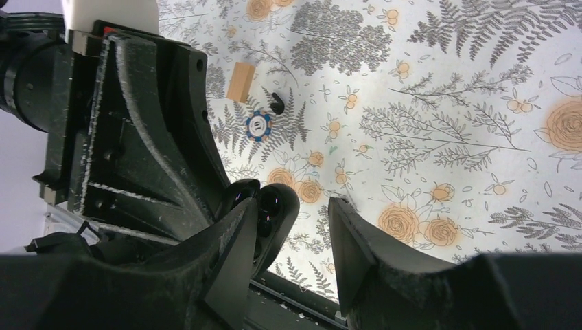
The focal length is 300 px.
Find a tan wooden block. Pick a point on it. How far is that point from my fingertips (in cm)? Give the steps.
Where the fingertips would meet: at (292, 205), depth ≈ 14.9 cm
Tan wooden block: at (243, 72), depth ≈ 38.9 cm
Forward = object depth - fingertip depth = 38.9 - 14.9 = 24.0 cm
Right of the fingertips ≈ -6.5 cm
Down from the fingertips ≈ -14.4 cm
Straight-line distance = sqrt(forward^2 + right^2 + down^2) = sqrt(24.0^2 + (-6.5)^2 + (-14.4)^2) = 28.7 cm
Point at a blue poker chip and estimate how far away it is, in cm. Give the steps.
Location: (259, 123)
Edge pixels: (259, 111), (259, 141)
Size in the image = 141 - 111 = 30 px
Physical size ≈ 3.9 cm
Depth = focal length * physical size / size in the image = 300 * 3.9 / 30 = 39.0 cm
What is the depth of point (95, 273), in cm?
3.6
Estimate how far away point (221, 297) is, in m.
0.08
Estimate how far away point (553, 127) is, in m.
0.25
